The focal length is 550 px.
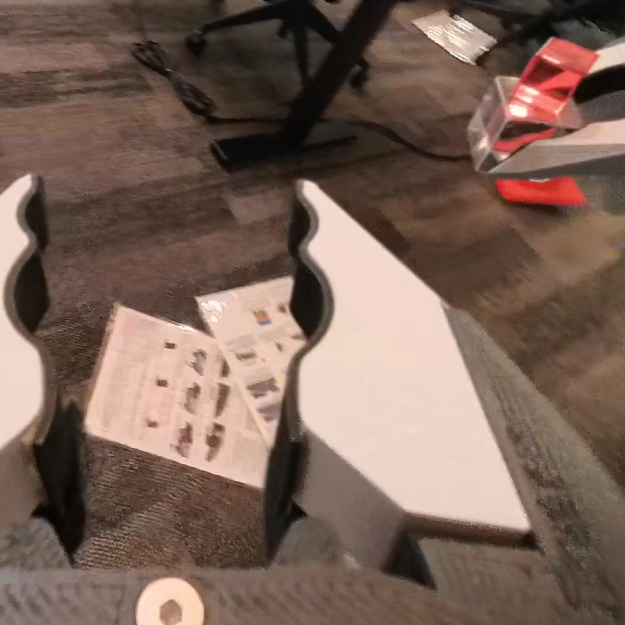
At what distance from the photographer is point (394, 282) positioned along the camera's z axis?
105 mm

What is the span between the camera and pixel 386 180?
1840mm

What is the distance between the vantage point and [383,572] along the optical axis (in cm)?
7.6

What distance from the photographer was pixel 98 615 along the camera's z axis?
0.051m

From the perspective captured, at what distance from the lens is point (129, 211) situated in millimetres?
1259

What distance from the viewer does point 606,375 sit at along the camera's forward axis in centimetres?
184.1

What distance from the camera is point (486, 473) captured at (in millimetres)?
77

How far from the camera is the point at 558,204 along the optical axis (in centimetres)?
218.1
